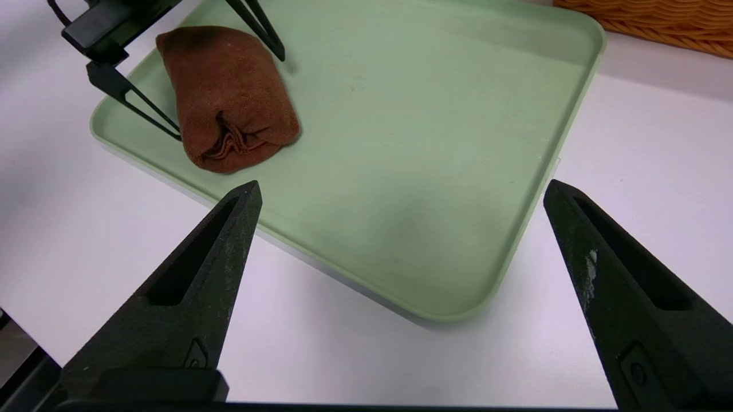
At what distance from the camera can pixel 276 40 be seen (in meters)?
0.300

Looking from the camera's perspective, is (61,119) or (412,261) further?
(61,119)

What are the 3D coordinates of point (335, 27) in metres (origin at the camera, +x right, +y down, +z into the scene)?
(-0.032, -0.172, 0.351)

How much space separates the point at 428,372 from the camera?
207 mm

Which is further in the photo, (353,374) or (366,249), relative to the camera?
(366,249)

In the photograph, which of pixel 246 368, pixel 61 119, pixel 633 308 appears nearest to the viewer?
pixel 633 308

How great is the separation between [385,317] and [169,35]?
271 millimetres

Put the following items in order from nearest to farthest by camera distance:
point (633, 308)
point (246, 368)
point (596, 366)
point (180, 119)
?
point (633, 308) < point (596, 366) < point (246, 368) < point (180, 119)

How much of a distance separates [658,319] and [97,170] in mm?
396

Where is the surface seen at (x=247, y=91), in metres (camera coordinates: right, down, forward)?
(-0.083, -0.080, 0.253)

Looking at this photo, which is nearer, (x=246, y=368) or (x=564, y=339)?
(x=564, y=339)

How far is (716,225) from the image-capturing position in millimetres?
214

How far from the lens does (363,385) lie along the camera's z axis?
21.0cm

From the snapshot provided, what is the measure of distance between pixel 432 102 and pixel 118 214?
26.8 cm

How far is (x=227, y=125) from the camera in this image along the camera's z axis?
26.6cm

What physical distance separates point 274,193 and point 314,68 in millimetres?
127

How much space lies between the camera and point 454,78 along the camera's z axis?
297 mm

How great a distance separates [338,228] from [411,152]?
0.077 m

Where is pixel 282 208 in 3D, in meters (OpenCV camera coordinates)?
(-0.064, 0.000, 0.271)

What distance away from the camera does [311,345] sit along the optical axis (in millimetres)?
225

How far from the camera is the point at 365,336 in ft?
0.727

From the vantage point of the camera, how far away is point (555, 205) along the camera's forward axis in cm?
10.9

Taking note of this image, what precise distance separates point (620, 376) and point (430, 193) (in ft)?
0.607
